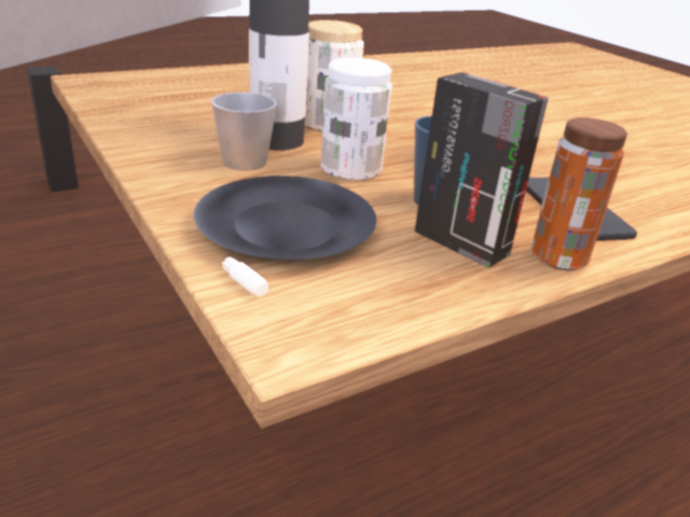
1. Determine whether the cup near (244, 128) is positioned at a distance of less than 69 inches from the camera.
Yes.
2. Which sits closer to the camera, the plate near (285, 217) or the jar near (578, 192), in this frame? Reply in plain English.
In the comparison between the plate near (285, 217) and the jar near (578, 192), the closer to the camera is the jar.
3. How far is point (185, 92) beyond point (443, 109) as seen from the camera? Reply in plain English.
The depth gap between point (443, 109) and the farther point (185, 92) is 17.4 inches.
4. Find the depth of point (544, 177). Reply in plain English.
The range from the camera to point (544, 177) is 32.2 inches.
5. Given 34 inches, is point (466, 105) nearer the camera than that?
Yes.
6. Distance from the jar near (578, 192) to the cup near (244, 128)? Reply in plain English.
The estimated distance from the jar near (578, 192) to the cup near (244, 128) is 15.2 inches.
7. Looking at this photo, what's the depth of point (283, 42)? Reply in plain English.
The scene depth at point (283, 42) is 30.6 inches.
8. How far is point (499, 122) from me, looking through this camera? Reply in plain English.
The photo places point (499, 122) at a depth of 22.1 inches.
